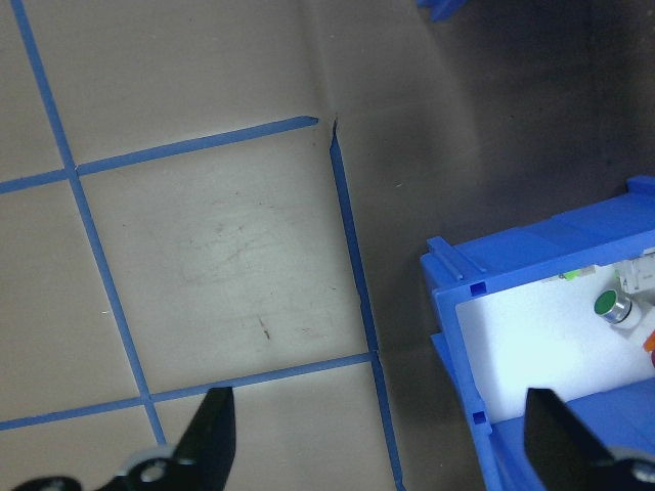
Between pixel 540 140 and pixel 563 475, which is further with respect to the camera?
pixel 540 140

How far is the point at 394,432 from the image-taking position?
50.7 cm

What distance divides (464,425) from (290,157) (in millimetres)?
334

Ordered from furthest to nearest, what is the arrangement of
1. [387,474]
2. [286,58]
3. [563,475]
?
[387,474]
[286,58]
[563,475]

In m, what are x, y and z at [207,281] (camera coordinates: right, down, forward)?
(-0.123, 0.035, 0.467)

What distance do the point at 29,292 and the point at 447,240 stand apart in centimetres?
41.5

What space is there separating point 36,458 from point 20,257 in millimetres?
228

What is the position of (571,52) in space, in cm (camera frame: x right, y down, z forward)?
(21.2, -17.1, 41.7)

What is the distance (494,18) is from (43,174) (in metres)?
0.432

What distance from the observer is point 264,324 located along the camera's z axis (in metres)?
0.477

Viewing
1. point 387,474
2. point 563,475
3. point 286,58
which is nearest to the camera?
point 563,475

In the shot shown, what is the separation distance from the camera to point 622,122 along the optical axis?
432mm

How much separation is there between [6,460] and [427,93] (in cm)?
58.4

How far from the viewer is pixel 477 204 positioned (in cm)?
44.9

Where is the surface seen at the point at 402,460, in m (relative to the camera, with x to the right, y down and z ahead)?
(0.077, 0.234, 0.515)

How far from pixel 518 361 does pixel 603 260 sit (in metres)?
0.173

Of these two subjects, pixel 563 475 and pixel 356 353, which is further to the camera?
pixel 356 353

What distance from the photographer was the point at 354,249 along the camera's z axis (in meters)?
0.459

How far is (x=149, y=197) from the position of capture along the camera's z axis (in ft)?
1.466

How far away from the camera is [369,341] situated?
482 millimetres

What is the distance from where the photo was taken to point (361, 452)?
1.681ft

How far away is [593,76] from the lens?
1.385 feet
